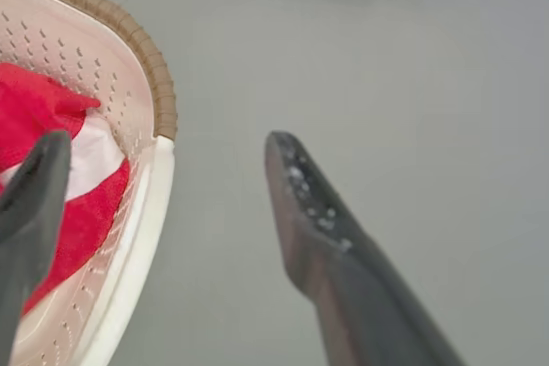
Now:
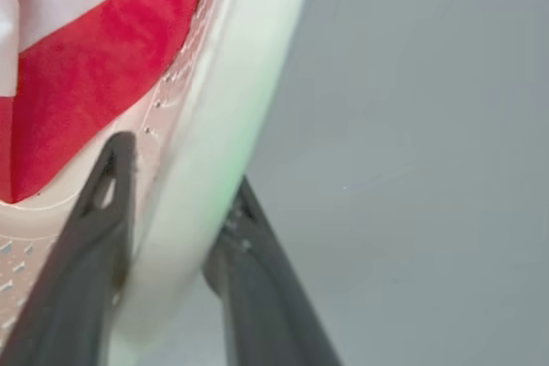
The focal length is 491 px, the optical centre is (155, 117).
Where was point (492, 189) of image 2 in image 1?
hidden
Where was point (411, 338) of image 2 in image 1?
out of view
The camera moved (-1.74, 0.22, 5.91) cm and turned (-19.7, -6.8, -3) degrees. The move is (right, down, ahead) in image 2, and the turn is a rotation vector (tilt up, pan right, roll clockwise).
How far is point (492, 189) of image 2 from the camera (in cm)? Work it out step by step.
Same point in image 1: hidden, so can't triangulate
Depth by eye ≈ 32.3 cm
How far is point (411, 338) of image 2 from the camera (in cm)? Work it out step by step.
Same point in image 1: out of view, so can't triangulate
Depth by eye ≈ 31.4 cm
